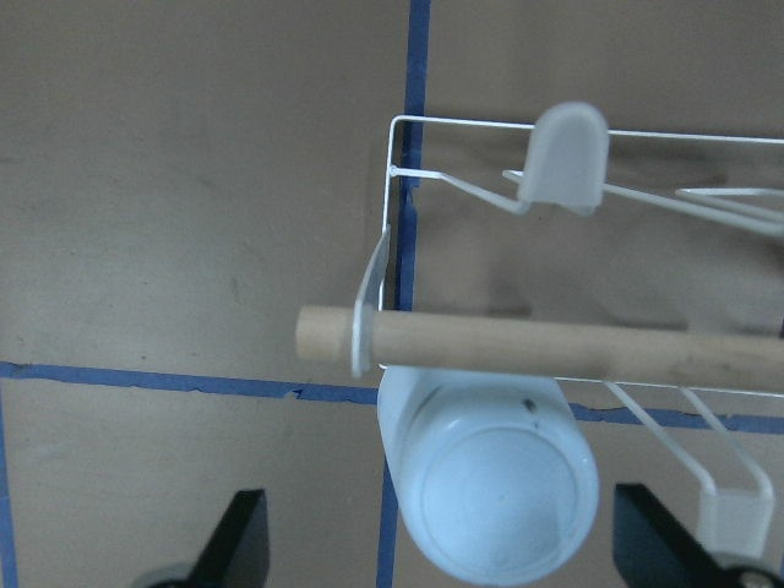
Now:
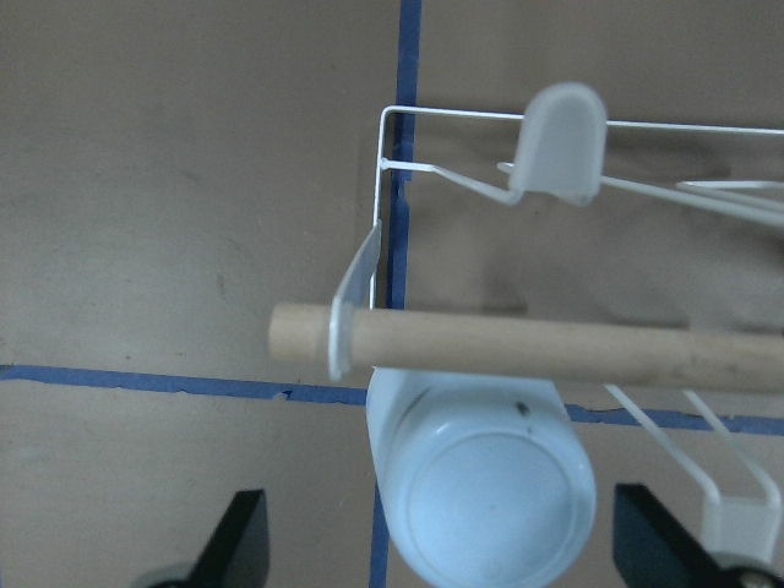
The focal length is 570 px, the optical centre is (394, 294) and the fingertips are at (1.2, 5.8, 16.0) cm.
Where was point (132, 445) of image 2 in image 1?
[147, 442]
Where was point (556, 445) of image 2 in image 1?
[561, 439]
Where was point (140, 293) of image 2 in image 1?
[156, 295]
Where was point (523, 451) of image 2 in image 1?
[531, 445]
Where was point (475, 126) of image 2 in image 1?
[482, 135]
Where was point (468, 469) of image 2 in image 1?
[478, 461]
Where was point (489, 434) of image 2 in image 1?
[498, 429]
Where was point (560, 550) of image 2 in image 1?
[564, 539]
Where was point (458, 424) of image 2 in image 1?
[469, 420]
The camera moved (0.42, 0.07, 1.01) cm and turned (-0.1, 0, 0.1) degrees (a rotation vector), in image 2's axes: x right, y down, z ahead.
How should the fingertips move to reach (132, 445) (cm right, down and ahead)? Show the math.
In image 1: (147, 442)
Lens distortion: small
Corrected for the turn = (147, 442) rotated by (0.1, 0, -0.1) degrees = (147, 441)
Parallax in x = 147 − 132 = 15 px
Pixels from centre = 147 − 394 = -247 px
Depth = (focal length × move right − pixels from centre × move ahead) / parallax = (570 × 0.42 − (-247) × 1.01) / 15 = (239.4 − (-249.47)) / 15 = 488.87 / 15 = 32.6 cm
Right of the camera = (x − centre x) × depth / focal length = (132 − 394) × 32.6 / 570 = -15.0 cm
Down from the camera = (y − centre y) × depth / focal length = (445 − 294) × 32.6 / 570 = 8.6 cm
Offset = (right, down, depth) − fingertips = (-15.0, 8.6, 32.6) − (1.2, 5.8, 16.0) = (-16.2, 2.8, 16.6) cm
Between the fingers? no
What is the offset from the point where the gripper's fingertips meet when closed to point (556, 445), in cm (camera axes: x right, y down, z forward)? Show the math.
In image 1: (561, 439)
Lens distortion: small
Corrected for the turn = (561, 439) rotated by (0.1, 0, -0.1) degrees = (561, 438)
Parallax in y = 438 − 445 = -7 px, too small to triangulate
Estimated depth ≈ 14.8 cm
Right of the camera = (x − centre x) × depth / focal length = (556 − 394) × 14.8 / 570 = 4.2 cm
Down from the camera = (y − centre y) × depth / focal length = (445 − 294) × 14.8 / 570 = 3.9 cm
Offset = (right, down, depth) − fingertips = (4.2, 3.9, 14.8) − (1.2, 5.8, 16.0) = (3.0, -1.9, -1.2) cm
Between the fingers? no
